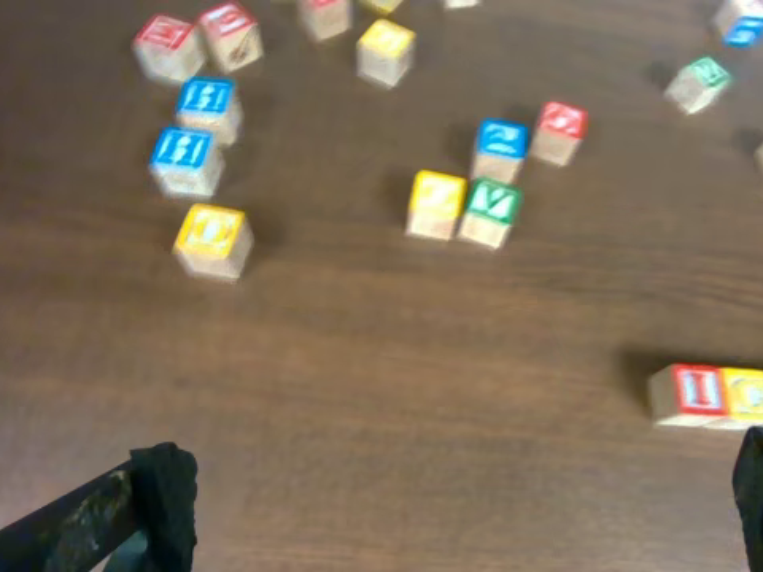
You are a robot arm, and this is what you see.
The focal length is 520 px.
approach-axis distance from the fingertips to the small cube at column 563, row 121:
32 cm.
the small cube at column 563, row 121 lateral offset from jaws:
Right 8 cm.
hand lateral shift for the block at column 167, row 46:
Left 19 cm.
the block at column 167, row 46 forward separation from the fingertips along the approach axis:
31 cm.
